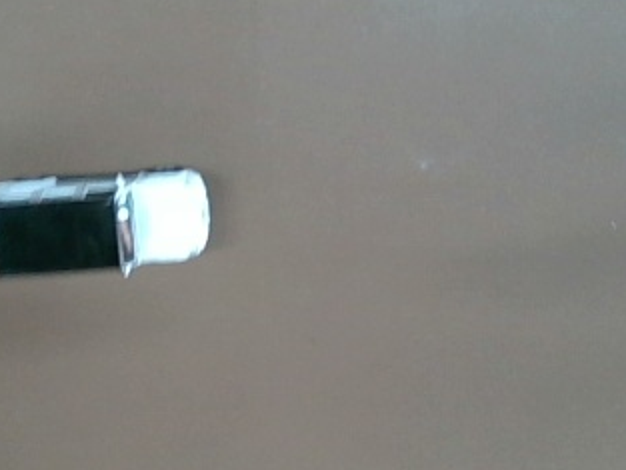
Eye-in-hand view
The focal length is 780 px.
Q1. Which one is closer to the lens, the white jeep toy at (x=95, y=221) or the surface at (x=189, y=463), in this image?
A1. white jeep toy at (x=95, y=221)

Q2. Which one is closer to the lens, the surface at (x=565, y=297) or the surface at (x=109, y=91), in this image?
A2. surface at (x=109, y=91)

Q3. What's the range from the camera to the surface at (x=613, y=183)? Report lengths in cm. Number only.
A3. 50.8

